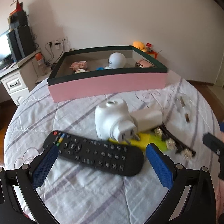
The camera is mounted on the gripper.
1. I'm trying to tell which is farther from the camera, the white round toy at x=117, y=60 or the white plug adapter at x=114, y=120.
white round toy
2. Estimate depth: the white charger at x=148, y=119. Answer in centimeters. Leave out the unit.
14.8
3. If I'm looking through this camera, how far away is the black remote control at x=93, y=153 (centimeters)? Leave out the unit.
12.8
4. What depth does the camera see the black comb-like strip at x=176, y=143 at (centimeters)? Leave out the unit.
12.1
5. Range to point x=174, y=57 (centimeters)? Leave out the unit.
131.0
